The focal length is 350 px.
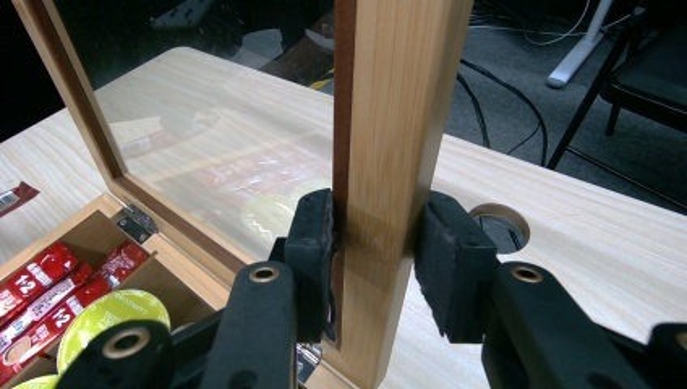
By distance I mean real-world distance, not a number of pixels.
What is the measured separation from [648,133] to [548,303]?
5.134ft

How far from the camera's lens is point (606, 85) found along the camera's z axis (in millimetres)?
783

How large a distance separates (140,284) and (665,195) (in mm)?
1343

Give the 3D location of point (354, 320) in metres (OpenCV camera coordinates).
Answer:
(0.004, 0.044, 0.123)

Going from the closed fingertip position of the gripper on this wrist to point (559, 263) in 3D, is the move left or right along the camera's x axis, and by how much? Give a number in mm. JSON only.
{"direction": "right", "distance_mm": 154}

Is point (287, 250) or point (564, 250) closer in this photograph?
point (287, 250)

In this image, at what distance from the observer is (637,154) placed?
1.17 meters

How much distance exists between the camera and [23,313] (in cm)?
20.2

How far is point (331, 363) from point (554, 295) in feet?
0.41

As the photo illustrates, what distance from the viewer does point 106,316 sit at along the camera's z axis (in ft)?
0.61

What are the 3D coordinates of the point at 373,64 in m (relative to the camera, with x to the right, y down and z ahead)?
(0.006, -0.026, 0.071)

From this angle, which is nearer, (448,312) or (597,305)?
(448,312)

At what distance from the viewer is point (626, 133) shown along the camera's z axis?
1.23m

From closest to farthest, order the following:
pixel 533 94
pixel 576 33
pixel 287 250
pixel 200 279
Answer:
1. pixel 287 250
2. pixel 200 279
3. pixel 533 94
4. pixel 576 33

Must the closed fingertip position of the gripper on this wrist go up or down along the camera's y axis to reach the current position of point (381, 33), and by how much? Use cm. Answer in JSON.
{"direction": "up", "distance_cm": 3.8}

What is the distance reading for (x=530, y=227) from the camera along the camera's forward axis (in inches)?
11.19

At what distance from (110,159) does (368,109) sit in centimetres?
22.4

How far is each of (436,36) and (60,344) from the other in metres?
0.23

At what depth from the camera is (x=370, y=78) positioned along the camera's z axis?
0.07m

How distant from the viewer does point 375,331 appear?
4.61 inches

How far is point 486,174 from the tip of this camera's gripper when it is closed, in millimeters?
249

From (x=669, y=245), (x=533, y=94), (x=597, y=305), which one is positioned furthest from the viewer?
(x=533, y=94)

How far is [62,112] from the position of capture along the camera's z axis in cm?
47.0

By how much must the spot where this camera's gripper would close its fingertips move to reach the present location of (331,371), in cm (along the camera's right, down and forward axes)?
(-1.4, 7.5, 4.8)

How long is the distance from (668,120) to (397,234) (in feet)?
3.03

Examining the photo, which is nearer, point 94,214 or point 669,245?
point 94,214

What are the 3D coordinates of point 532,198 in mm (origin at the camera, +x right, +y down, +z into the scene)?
(164, 4, 304)
